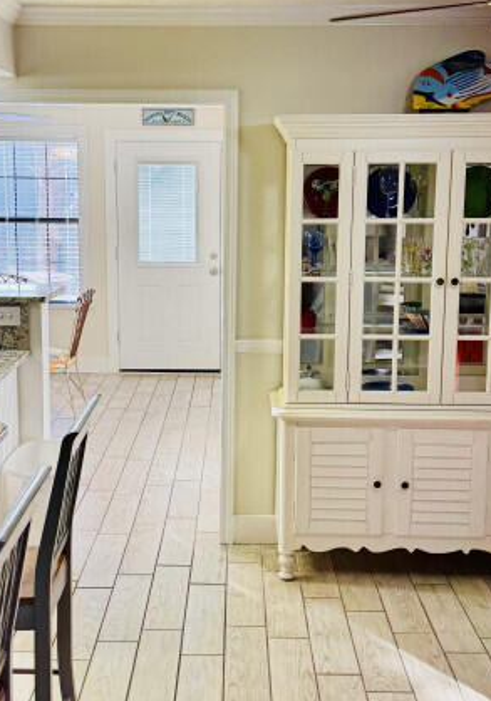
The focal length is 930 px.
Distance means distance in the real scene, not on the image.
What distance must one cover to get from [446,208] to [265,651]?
188cm

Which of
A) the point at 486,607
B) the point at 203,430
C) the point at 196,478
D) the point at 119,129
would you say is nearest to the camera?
the point at 486,607

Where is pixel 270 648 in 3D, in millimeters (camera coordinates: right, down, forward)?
(87, 1074, 3388)

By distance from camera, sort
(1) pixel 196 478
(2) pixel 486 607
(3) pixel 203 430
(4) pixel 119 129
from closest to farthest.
(2) pixel 486 607, (1) pixel 196 478, (3) pixel 203 430, (4) pixel 119 129

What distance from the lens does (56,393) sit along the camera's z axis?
288 inches

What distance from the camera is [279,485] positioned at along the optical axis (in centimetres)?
411

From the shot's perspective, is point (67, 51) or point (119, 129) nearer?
point (67, 51)

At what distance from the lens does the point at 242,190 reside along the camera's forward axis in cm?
411

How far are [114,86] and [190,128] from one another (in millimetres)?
3613

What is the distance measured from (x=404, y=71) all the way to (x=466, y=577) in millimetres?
2198

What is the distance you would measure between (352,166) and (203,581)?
1840mm

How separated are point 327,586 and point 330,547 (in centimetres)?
16

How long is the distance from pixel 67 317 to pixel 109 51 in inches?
160

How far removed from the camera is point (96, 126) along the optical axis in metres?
7.55

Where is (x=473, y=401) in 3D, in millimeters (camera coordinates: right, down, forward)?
(955, 213, 3985)

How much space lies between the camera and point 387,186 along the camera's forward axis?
387 cm

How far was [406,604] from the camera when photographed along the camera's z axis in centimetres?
377

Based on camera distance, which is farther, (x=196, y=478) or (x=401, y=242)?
(x=196, y=478)

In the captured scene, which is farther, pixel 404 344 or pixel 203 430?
pixel 203 430

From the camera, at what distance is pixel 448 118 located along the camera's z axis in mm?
3751

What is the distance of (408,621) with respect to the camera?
362 cm

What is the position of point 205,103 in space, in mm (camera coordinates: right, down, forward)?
(-178, -1090, 4049)

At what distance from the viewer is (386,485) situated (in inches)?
156
